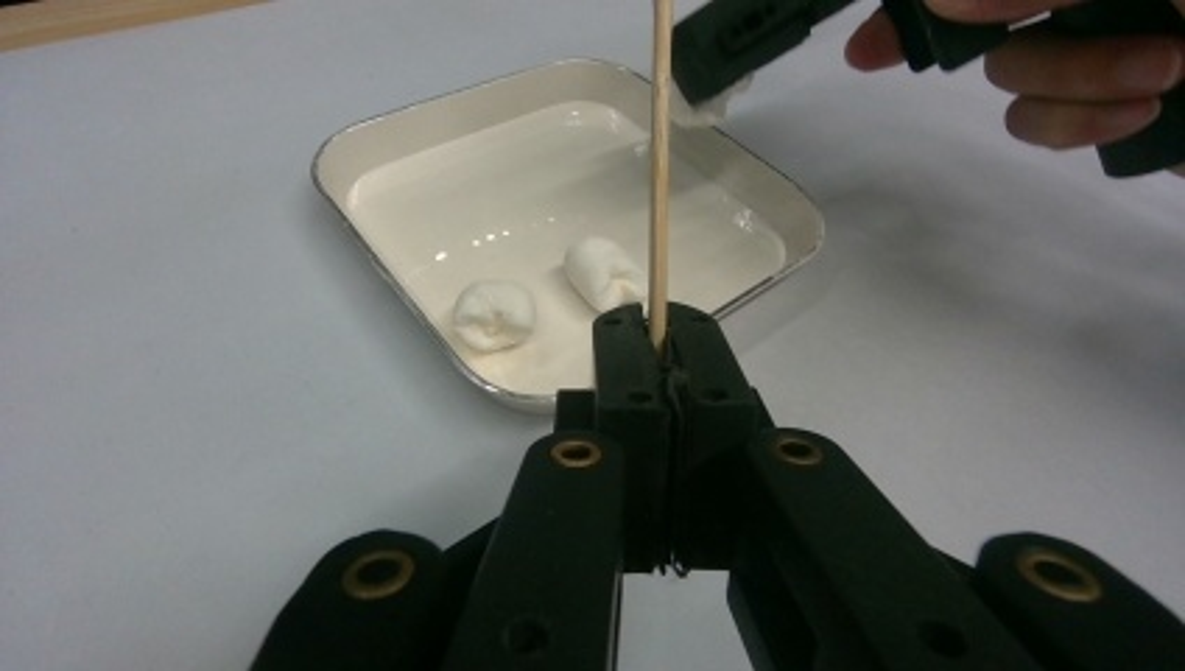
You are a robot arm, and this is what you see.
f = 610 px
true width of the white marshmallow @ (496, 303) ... 1.0 inches
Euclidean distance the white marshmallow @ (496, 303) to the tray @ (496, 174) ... 3.5 inches
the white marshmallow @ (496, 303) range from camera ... 7.3 inches
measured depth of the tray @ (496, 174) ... 9.9 inches
